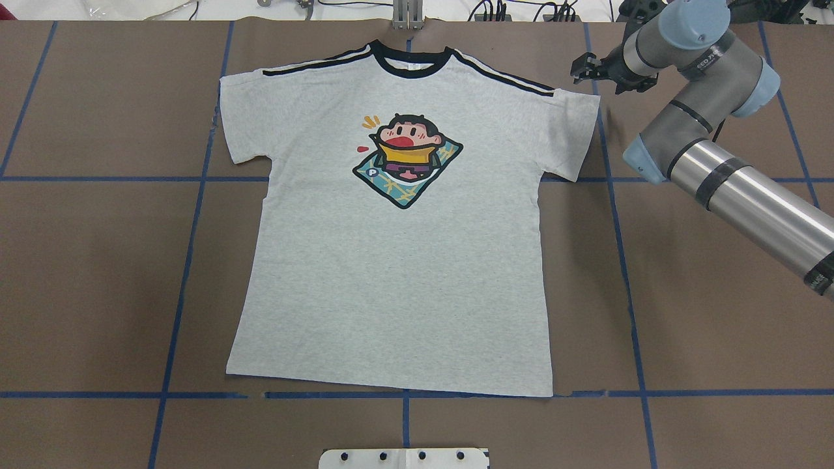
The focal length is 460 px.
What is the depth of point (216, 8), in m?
1.19
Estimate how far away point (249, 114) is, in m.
0.94
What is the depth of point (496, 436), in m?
0.74
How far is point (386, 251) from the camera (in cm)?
84.5
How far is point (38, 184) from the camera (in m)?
0.89
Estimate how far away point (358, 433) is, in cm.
73.4
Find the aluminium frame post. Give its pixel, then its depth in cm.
(407, 14), 99.0 cm
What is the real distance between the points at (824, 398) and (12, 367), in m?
1.36
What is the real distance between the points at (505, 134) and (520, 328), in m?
0.39
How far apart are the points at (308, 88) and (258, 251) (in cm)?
37.1
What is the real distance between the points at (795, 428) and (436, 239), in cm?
67.1
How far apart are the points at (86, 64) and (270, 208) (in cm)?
55.3
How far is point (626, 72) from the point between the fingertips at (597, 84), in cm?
16.0
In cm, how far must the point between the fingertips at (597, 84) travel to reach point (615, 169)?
17.8
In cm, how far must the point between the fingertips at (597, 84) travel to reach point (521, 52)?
19.2
